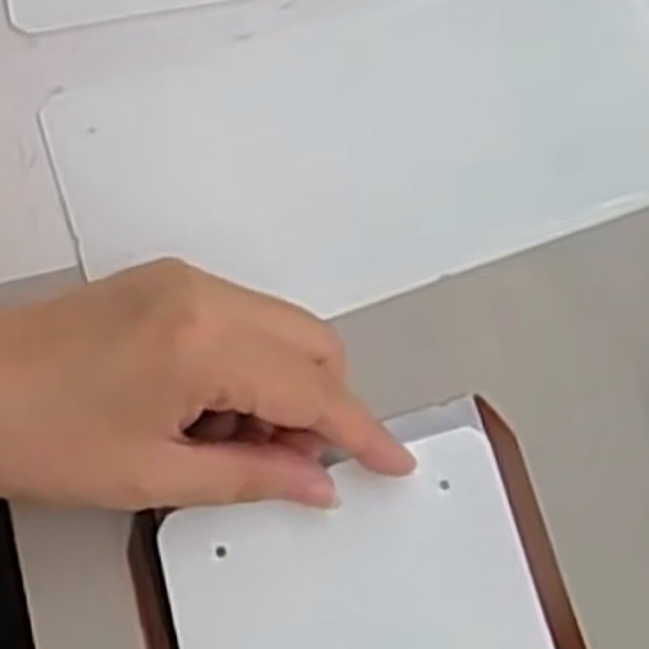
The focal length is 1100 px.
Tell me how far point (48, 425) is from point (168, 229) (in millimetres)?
95

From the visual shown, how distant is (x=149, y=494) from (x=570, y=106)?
207 mm

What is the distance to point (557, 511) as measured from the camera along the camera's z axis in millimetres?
424

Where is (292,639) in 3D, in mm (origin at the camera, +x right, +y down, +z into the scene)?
(-9, 95, 359)

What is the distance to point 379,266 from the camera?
1.273 feet

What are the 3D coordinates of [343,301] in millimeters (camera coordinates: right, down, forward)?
(7, -9, 386)

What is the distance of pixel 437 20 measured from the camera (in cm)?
41.8

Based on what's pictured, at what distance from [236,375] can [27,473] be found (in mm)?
64

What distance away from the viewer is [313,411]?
13.06 inches

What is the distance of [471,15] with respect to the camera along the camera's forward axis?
418mm

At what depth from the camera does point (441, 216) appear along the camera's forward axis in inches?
15.49

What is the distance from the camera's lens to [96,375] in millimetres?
315

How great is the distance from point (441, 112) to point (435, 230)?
48 millimetres

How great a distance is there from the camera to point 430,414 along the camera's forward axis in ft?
1.244

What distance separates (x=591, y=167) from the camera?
1.311 ft

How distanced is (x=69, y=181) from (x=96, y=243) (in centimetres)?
2.7

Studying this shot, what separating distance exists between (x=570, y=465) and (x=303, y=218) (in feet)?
0.455

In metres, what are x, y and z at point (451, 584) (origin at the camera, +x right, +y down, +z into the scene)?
(0.041, 0.081, 0.363)
